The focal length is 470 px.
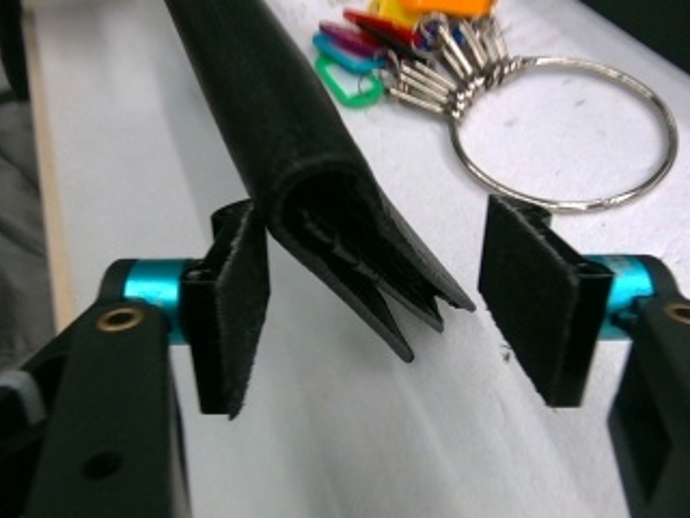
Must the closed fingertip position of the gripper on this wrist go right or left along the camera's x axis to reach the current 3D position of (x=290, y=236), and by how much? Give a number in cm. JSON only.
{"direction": "left", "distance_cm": 1.8}

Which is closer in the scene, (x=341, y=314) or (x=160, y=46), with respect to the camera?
(x=341, y=314)

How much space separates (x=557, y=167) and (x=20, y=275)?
1.037 feet

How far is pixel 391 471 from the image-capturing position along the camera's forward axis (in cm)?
13.1

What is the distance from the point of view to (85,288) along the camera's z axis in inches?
6.93

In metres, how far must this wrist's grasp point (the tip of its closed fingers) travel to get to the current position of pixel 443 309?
0.051

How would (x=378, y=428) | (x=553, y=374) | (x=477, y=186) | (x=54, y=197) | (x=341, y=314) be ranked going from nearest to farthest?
(x=553, y=374) < (x=378, y=428) < (x=341, y=314) < (x=477, y=186) < (x=54, y=197)

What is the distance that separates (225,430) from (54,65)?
243mm

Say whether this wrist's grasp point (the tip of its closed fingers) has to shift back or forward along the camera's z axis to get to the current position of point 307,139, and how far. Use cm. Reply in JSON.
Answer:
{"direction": "back", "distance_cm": 2.0}

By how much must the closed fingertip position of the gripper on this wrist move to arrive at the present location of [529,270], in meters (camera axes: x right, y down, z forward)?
(0.029, -0.004, -0.021)

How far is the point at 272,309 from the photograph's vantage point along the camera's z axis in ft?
0.533

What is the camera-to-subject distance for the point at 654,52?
21.5 centimetres

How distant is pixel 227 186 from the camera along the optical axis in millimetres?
198

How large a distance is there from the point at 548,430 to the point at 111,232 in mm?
175

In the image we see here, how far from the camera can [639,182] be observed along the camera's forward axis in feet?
0.580

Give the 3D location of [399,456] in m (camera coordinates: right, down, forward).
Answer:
(0.015, 0.056, 0.132)

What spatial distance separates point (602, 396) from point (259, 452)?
3.97 inches

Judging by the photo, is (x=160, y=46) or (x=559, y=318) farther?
(x=160, y=46)

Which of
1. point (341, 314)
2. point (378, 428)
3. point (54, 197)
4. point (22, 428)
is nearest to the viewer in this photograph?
point (22, 428)

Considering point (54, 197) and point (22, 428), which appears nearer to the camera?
point (22, 428)

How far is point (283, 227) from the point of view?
0.092 meters

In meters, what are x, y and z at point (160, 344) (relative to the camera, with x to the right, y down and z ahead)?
(-0.026, 0.012, 0.065)

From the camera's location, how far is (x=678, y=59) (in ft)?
0.671

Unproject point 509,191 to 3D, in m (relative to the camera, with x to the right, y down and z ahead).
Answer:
(0.062, -0.026, 0.178)

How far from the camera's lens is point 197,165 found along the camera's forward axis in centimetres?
20.7

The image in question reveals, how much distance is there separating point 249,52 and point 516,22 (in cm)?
18.4

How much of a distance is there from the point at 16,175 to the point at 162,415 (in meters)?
0.348
